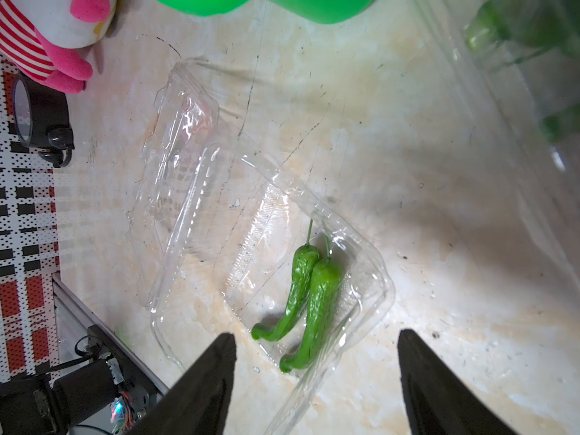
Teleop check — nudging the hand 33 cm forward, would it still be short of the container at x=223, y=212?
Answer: no
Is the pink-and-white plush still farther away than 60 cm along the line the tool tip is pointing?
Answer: no
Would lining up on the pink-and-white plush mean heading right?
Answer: no
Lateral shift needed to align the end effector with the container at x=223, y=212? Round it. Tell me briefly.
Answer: The TCP must translate sideways to align with the container at x=223, y=212, by 8 cm left.
